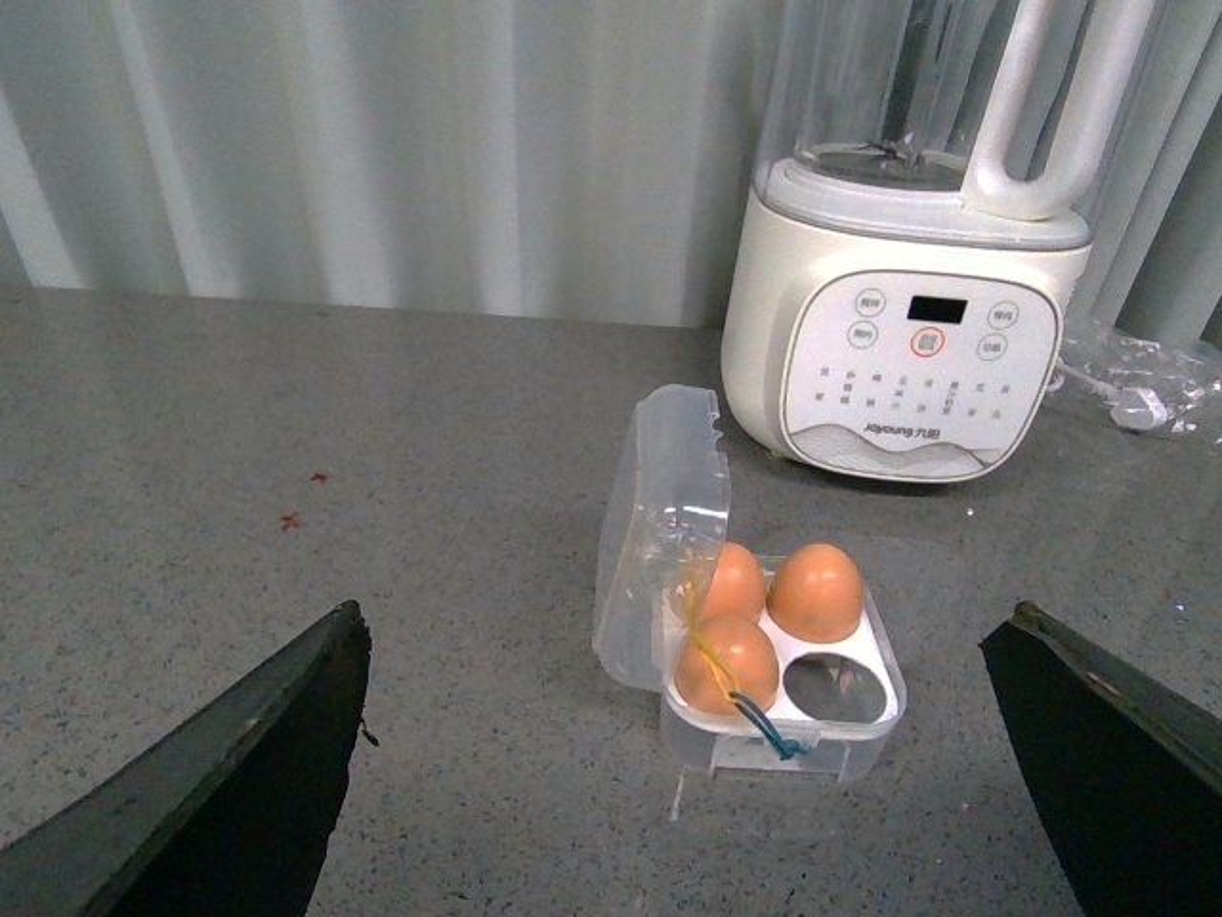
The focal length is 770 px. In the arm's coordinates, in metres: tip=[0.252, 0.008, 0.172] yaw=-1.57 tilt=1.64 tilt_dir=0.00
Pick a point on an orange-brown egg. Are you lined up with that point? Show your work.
Orange-brown egg: pixel (816, 600)
Going straight down, the gripper lands: below the image
Gap right in the image ≈ 0.084 m
Gap up in the image ≈ 0.186 m
Image right, in the arm's axes = (cos(yaw), sin(yaw)) = (cos(-1.57), sin(-1.57)) = (0.001, -1.000)
Image up, in the arm's axes = (-sin(yaw), cos(yaw)) = (1.000, 0.001)
Move = gap right * image right + gap up * image up = 0.084 * (0.001, -1.000) + 0.186 * (1.000, 0.001) = (0.186, -0.084) m
Goal = tip + move = (0.252, 0.008) + (0.186, -0.084) = (0.438, -0.076) m
Length of the move = sqrt(0.186^2 + (-0.084)^2) = 0.204 m
Lined up (within 0.02 m)? 0.204 >= 0.02, so no
